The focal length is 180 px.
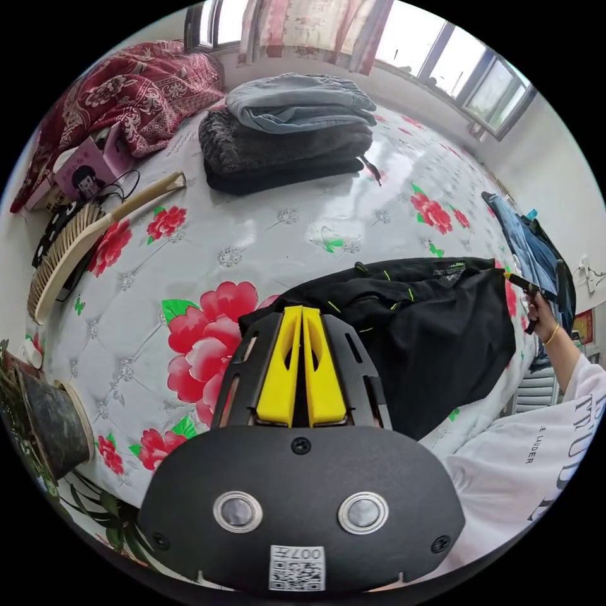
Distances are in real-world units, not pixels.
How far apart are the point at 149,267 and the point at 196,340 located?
0.154 meters

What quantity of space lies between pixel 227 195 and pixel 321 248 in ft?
0.672

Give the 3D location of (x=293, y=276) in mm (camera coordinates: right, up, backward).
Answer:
(-17, 44, -248)

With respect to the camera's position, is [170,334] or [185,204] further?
[185,204]

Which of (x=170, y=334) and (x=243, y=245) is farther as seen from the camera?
(x=243, y=245)

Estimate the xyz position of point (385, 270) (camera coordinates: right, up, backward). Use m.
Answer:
(0.129, 0.059, -0.266)

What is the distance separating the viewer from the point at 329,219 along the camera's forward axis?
287 mm

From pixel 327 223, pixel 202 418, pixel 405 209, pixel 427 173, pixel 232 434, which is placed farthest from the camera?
pixel 427 173

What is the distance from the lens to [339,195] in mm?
310

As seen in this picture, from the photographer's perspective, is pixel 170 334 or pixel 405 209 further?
pixel 405 209

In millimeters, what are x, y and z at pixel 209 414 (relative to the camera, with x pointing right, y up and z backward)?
(-124, -138, -185)

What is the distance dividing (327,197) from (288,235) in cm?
12.5

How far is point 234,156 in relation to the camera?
0.206 m

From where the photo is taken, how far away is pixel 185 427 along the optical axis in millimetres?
173

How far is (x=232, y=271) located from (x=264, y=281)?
0.162ft

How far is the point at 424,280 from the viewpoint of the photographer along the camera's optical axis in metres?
0.269

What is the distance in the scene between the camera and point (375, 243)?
28.9cm

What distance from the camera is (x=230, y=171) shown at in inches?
8.58

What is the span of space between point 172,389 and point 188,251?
0.667ft

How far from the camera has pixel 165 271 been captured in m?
0.221

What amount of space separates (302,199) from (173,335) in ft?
1.007

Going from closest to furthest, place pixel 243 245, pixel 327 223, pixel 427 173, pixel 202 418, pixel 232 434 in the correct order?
pixel 232 434, pixel 202 418, pixel 243 245, pixel 327 223, pixel 427 173

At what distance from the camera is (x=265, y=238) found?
0.258 metres
